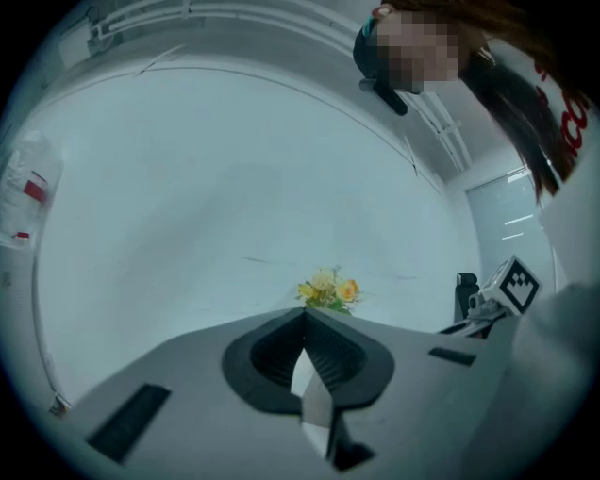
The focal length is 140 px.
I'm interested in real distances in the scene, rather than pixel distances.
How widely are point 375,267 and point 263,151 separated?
24.98 inches

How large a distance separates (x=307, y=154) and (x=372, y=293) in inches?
24.69

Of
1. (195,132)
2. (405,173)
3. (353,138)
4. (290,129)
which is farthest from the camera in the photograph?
(405,173)

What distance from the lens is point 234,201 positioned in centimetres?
39.4

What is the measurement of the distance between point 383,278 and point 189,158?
866 millimetres

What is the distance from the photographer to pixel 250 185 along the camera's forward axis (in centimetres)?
42.0

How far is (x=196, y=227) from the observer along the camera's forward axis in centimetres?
34.2

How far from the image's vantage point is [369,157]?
0.691m

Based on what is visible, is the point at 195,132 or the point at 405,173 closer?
the point at 195,132

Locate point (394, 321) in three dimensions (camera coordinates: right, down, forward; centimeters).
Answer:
(45.4, 39.1, 55.2)

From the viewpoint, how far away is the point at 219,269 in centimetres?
35.1

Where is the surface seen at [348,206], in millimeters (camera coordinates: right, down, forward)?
(197, -138, 552)

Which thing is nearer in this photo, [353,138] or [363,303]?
[363,303]

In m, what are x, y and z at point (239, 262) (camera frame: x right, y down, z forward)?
(-0.168, 0.063, 0.373)

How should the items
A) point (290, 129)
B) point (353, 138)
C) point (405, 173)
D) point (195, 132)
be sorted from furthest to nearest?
1. point (405, 173)
2. point (353, 138)
3. point (290, 129)
4. point (195, 132)

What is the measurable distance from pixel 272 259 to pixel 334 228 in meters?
0.249

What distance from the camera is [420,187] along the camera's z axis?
922 millimetres

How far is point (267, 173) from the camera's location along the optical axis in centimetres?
44.8

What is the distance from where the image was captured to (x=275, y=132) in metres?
0.489

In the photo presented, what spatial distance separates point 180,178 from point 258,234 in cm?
30.2

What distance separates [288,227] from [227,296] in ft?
0.874

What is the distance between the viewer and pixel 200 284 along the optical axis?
0.325 m
